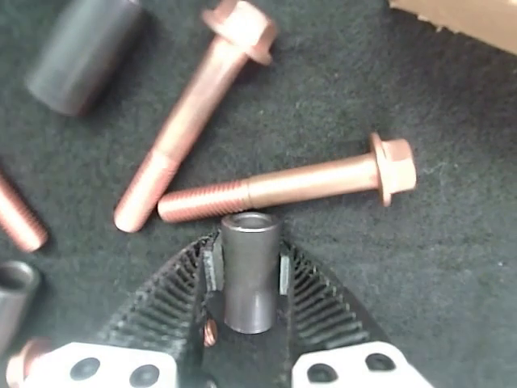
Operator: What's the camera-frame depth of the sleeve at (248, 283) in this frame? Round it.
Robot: 0.11 m.
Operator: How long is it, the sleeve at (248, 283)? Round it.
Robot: 0.04 m.
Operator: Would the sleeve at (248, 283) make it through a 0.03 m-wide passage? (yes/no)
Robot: Yes.
